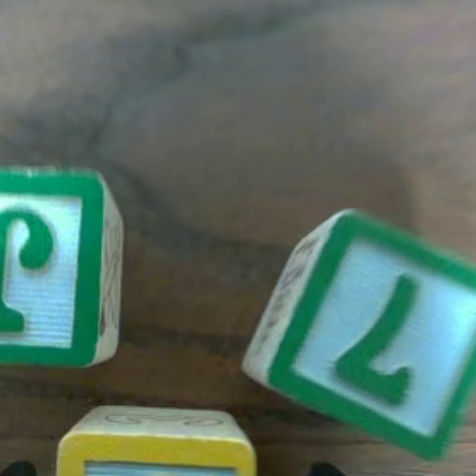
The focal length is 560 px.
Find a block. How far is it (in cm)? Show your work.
Position in the image: (385, 313)
Endpoints: (339, 417), (420, 241)
Span in pixels = √((420 - 339)² + (417 - 241)²) = 194 px
True span ≈ 3.0 cm
Distance = focal length · true span / span in pixels = 560 · 3.0 / 194 = 8.7 cm
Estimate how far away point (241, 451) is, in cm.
8.2
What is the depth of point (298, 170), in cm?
11.6
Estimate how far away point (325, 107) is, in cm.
11.7
